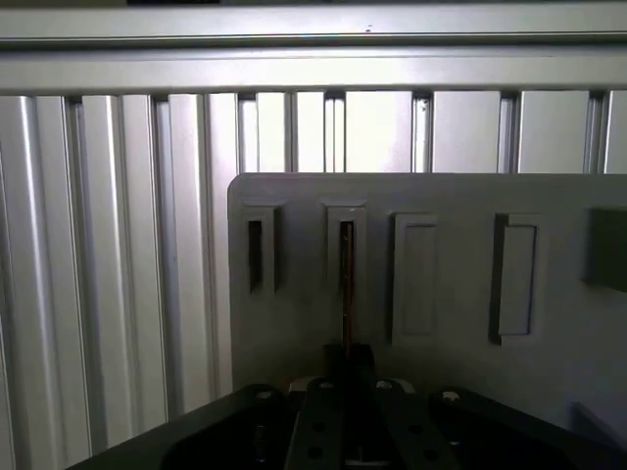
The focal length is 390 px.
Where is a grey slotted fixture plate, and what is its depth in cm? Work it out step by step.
Pixel: (473, 299)
Edges: (427, 174), (427, 389)
Size in the image = 389 - 174 = 215 px
True size: about 9.8 cm
Depth = focal length * true size / size in the image = 390 * 9.8 / 215 = 17.8 cm
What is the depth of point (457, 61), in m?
0.17
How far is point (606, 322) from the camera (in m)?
0.17
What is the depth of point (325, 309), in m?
0.17
